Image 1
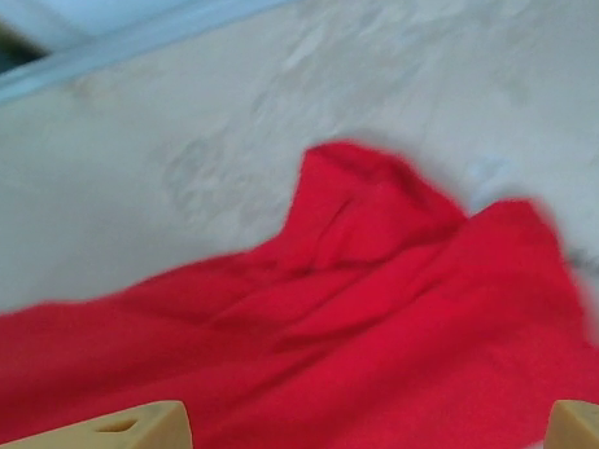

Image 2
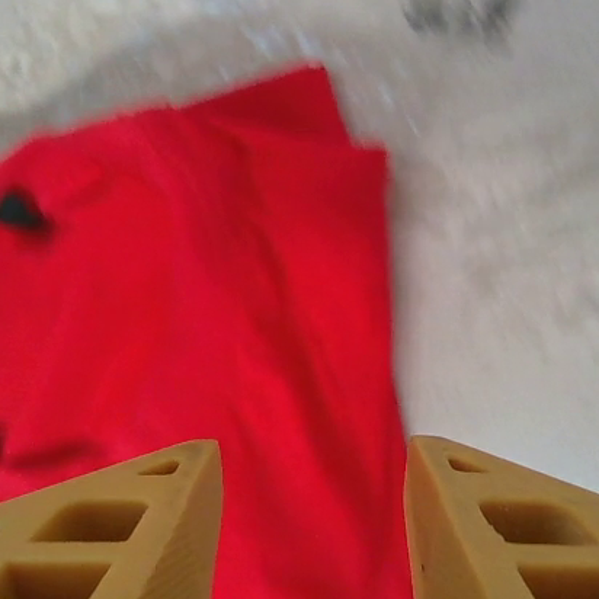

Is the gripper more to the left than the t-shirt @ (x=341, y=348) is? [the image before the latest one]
No
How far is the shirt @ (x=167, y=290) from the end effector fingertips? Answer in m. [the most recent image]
Approximately 0.089m
